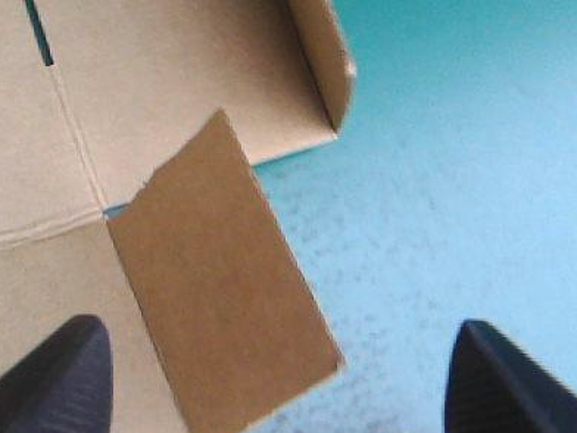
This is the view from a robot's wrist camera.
Prompt: If the teal-green desk cover at 533,168 were nudged away from the picture's centre line, which way would it travel, left or right?
Response: Right.

Prompt: If you stood where the camera is, facing the same way, which way, right or left, would you turn your head to look straight at the teal-green desk cover at 533,168?
Response: Right.

